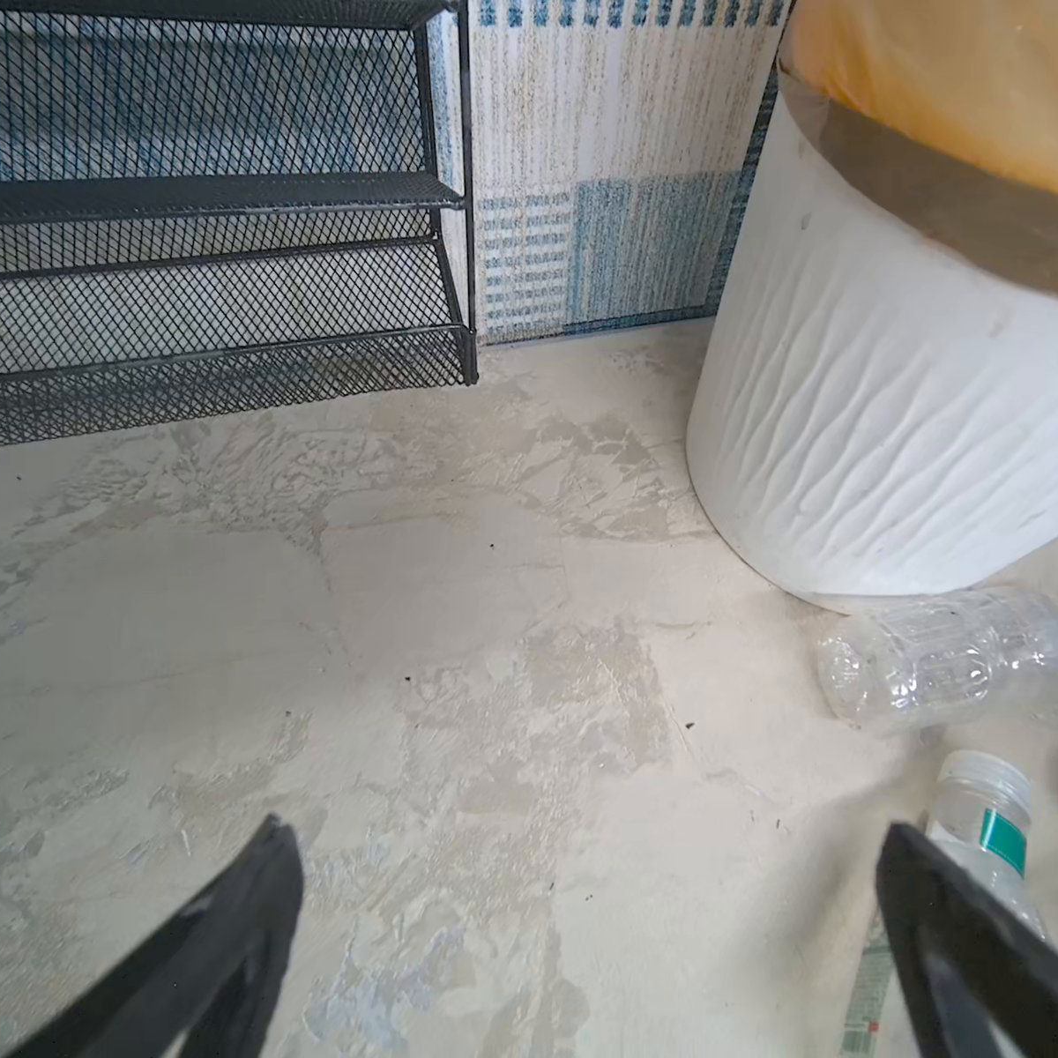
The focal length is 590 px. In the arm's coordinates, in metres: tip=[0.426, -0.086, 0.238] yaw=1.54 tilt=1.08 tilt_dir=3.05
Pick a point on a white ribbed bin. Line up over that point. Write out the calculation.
White ribbed bin: at (919, 439)
Going straight down, the gripper lands at: (535, 920)
Offset right in the picture ≈ 0.146 m
Offset up in the picture ≈ 0.149 m
Picture right, in the arm's axes = (cos(yaw), sin(yaw)) = (cos(1.54), sin(1.54)) = (0.031, 1.000)
Picture up, in the arm's axes = (-sin(yaw), cos(yaw)) = (-1.000, 0.031)
Move = offset right × picture right + offset up × picture up = 0.146 × (0.031, 1.000) + 0.149 × (-1.000, 0.031) = (-0.144, 0.151) m
New position = tip + move = (0.426, -0.086) + (-0.144, 0.151) = (0.282, 0.065) m
Length of the move = √((-0.144)² + 0.151²) = 0.209 m
Lined up before the move (within 0.02 m)? 0.209 ≥ 0.02, so no
